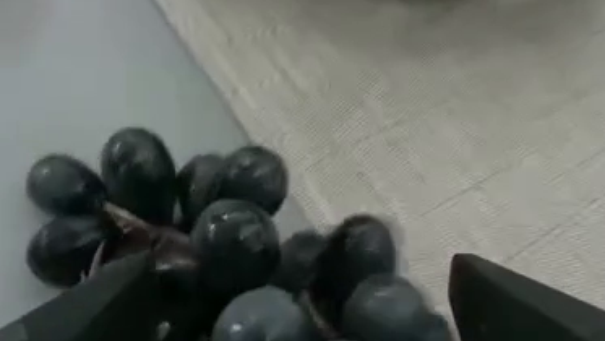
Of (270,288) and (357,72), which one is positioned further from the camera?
(357,72)

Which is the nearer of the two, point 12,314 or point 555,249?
point 12,314

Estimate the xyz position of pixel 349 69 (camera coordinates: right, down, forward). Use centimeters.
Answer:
(1.6, -3.5, 18.7)

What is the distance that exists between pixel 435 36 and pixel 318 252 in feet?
0.390

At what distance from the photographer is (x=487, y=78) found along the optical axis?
0.199 m

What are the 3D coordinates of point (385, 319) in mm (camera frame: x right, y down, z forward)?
(16, 30, 106)

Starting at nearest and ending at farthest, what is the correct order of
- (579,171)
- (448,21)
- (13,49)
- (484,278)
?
(484,278)
(13,49)
(579,171)
(448,21)

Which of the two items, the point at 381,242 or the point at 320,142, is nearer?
the point at 381,242

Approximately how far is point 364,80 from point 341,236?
81 millimetres

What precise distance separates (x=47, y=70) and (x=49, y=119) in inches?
0.73

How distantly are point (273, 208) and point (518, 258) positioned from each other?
8.2 cm

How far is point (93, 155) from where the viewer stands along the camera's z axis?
0.149 m

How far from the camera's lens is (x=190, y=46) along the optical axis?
176 mm

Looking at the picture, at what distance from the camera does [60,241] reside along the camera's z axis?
0.393 feet

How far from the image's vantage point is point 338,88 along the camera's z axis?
181mm

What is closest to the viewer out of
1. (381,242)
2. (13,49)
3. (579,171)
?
(381,242)

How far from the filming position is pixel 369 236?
119 millimetres

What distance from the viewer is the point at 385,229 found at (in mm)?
122

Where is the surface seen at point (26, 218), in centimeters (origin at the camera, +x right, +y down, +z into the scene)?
(-7.4, 1.3, 13.5)

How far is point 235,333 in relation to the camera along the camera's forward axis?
9.8 centimetres

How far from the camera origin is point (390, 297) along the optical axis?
108 millimetres

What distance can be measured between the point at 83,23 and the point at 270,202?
0.099 m

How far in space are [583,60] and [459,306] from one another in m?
0.152
